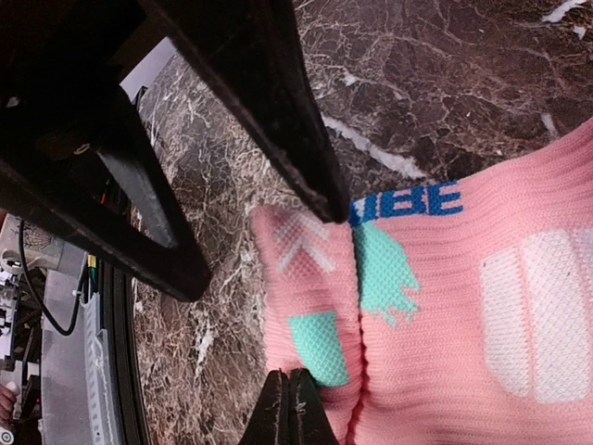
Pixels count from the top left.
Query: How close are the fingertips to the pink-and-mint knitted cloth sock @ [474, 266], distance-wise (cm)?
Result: 7 cm
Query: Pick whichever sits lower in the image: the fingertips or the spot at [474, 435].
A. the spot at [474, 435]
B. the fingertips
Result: A
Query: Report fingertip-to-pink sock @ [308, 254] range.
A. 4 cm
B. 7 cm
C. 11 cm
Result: A
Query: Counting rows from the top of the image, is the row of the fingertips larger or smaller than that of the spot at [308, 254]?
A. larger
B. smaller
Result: A
